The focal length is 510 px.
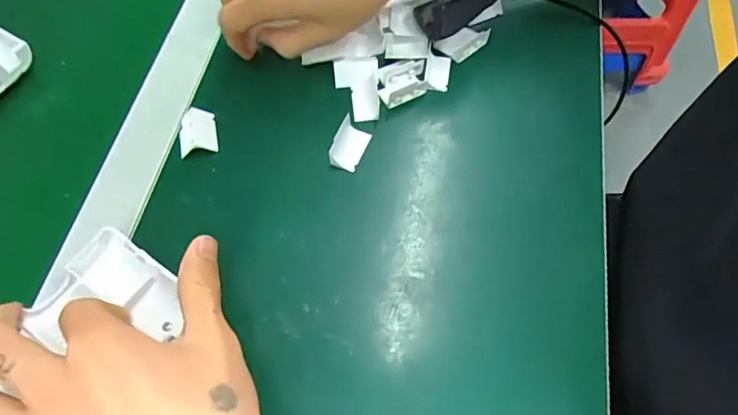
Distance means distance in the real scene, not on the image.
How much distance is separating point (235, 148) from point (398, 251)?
137 mm

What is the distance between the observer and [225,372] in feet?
0.725

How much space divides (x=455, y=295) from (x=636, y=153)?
1.192 metres

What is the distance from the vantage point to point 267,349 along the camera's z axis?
0.301 meters

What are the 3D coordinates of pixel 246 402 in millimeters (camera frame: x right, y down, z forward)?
(-51, 82, 213)

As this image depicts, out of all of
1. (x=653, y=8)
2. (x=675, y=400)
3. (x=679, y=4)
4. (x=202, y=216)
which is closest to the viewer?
(x=675, y=400)

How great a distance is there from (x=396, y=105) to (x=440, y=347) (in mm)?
174

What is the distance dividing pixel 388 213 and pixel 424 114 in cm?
8.4

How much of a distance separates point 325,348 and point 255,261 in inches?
2.74

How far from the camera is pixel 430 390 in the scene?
0.311 m

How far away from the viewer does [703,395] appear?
26.3cm

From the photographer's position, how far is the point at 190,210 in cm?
33.3

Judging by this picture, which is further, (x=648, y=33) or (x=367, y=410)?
(x=648, y=33)

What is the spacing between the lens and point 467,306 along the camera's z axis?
1.022 ft

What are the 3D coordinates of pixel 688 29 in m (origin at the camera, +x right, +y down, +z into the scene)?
(0.725, -0.404, 1.155)

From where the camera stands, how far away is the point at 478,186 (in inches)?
13.98

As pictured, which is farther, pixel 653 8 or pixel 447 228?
pixel 653 8

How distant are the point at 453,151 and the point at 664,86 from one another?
45.17 inches

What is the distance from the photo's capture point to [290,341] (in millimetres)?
302

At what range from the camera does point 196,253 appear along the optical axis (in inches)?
10.26

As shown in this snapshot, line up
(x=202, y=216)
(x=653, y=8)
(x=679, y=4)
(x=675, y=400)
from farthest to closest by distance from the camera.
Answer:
1. (x=653, y=8)
2. (x=679, y=4)
3. (x=202, y=216)
4. (x=675, y=400)

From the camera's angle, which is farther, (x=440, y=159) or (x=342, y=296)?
(x=440, y=159)

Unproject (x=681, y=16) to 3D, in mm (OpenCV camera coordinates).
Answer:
(648, -397, 1054)
